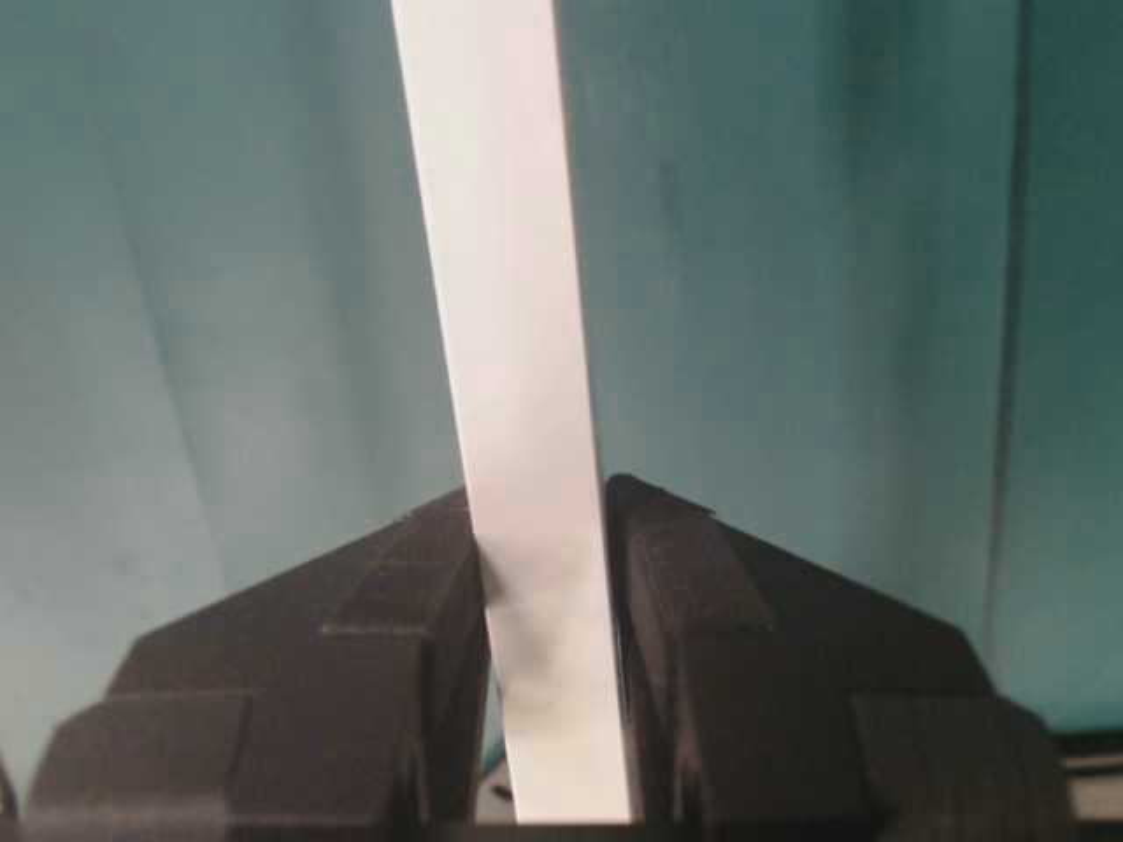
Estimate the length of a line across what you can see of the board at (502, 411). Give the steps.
Actual span ≈ 1.5 cm
Edge pixels: (455, 417), (590, 402)
Span in the image = √((590 - 455)² + (417 - 402)²) = 136 px
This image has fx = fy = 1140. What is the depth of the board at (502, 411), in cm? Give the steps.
Distance = focal length · actual span / span in the image = 1140 · 1.5 / 136 = 12.6 cm
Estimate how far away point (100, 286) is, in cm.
45.1
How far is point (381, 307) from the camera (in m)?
0.452
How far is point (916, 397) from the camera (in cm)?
46.4
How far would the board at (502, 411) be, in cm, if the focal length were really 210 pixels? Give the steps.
Distance = focal length · actual span / span in the image = 210 · 1.5 / 136 = 2.3 cm
